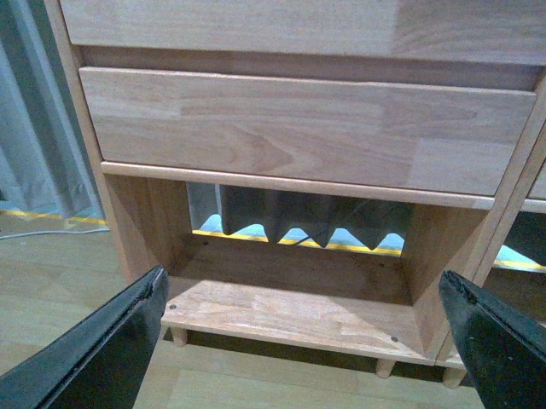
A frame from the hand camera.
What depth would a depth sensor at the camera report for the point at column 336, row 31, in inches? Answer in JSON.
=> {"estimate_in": 14.2}
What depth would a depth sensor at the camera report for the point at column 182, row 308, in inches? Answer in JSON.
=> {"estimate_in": 28.7}
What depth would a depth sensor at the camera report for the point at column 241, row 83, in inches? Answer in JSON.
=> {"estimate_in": 16.0}
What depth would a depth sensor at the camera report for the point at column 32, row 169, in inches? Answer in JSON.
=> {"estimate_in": 44.1}
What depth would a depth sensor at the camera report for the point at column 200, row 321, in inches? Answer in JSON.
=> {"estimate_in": 27.4}
